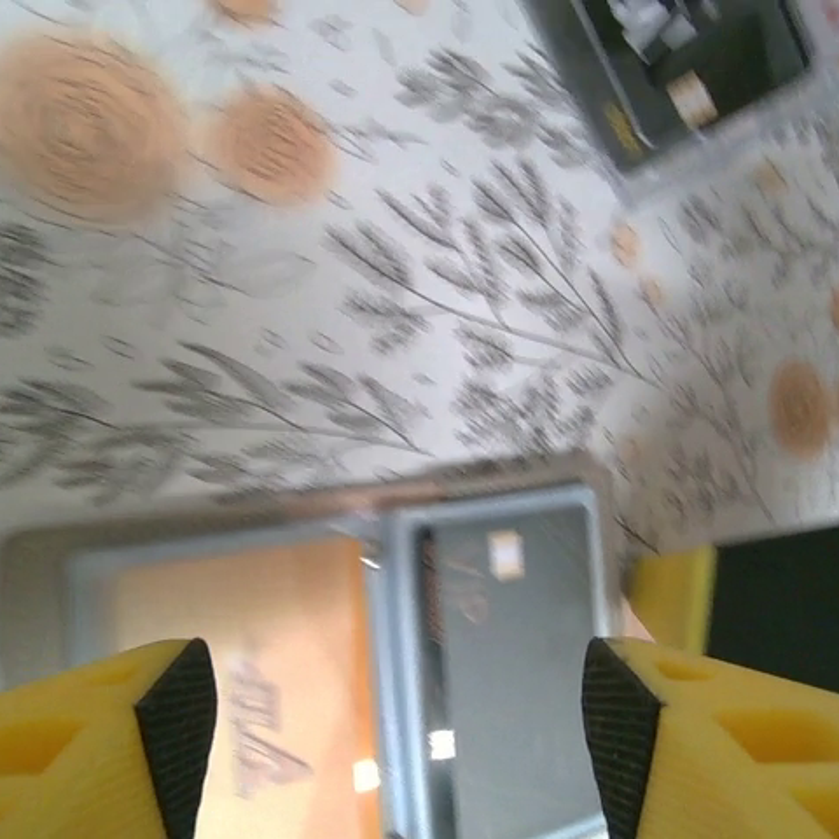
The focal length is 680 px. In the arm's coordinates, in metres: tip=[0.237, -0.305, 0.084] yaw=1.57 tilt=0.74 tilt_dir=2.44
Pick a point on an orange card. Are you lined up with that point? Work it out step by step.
Orange card: at (257, 647)
Going straight down, the gripper lands at: (253, 602)
Gap right in the image ≈ 0.001 m
Gap up in the image ≈ -0.009 m
Image right, in the arm's axes = (cos(yaw), sin(yaw)) = (cos(1.57), sin(1.57)) = (0.001, 1.000)
Image up, in the arm's axes = (-sin(yaw), cos(yaw)) = (-1.000, 0.001)
Move = gap right * image right + gap up * image up = 0.001 * (0.001, 1.000) + (-0.009) * (-1.000, 0.001) = (0.009, 0.001) m
New position = tip + move = (0.237, -0.305) + (0.009, 0.001) = (0.246, -0.304) m
Distance to move = sqrt(0.009^2 + 0.001^2) = 0.009 m
Lined up (within 0.02 m)? 0.009 < 0.02, so yes
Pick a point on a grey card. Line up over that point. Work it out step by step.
Grey card: at (502, 647)
Going straight down, the gripper lands at: (253, 602)
Gap right in the image ≈ 0.067 m
Gap up in the image ≈ -0.017 m
Image right, in the arm's axes = (cos(yaw), sin(yaw)) = (cos(1.57), sin(1.57)) = (0.001, 1.000)
Image up, in the arm's axes = (-sin(yaw), cos(yaw)) = (-1.000, 0.001)
Move = gap right * image right + gap up * image up = 0.067 * (0.001, 1.000) + (-0.017) * (-1.000, 0.001) = (0.017, 0.067) m
New position = tip + move = (0.237, -0.305) + (0.017, 0.067) = (0.254, -0.238) m
Distance to move = sqrt(0.017^2 + 0.067^2) = 0.069 m
Lined up already (within 0.02 m)? 0.069 >= 0.02, so no
